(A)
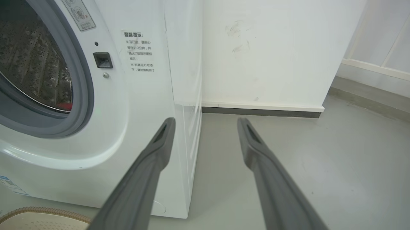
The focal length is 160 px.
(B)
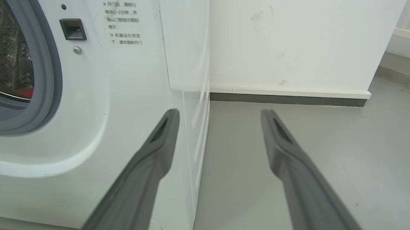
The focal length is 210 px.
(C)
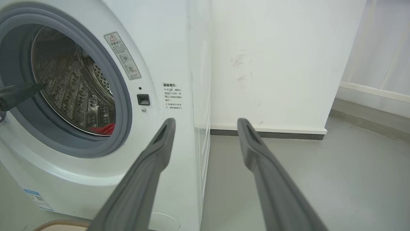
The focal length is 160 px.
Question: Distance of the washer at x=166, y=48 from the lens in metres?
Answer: 0.24 m, roughly.

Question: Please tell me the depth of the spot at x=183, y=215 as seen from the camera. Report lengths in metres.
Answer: I'd estimate 0.44 m.

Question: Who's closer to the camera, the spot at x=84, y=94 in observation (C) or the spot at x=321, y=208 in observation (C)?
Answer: The nearer one is the spot at x=321, y=208 in observation (C).

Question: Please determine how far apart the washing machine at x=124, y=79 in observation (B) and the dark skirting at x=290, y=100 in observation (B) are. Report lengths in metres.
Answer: Looks like 0.81 m.

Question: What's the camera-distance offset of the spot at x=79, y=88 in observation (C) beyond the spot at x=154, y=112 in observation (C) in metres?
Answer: Depth difference is 0.35 m.

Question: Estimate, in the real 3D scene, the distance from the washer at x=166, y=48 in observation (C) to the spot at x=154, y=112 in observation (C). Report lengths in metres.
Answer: They're about 0.13 m apart.

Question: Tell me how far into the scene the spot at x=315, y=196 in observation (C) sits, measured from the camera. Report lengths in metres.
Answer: Close to 0.63 m.

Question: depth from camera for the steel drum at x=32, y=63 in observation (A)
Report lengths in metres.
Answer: Depth: 0.50 m.

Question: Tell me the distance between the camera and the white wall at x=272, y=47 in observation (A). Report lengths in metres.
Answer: 0.73 m, roughly.

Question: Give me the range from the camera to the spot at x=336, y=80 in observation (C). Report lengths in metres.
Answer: About 0.79 m from the camera.

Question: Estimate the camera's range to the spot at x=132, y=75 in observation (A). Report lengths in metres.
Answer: It's roughly 0.21 m from the lens.

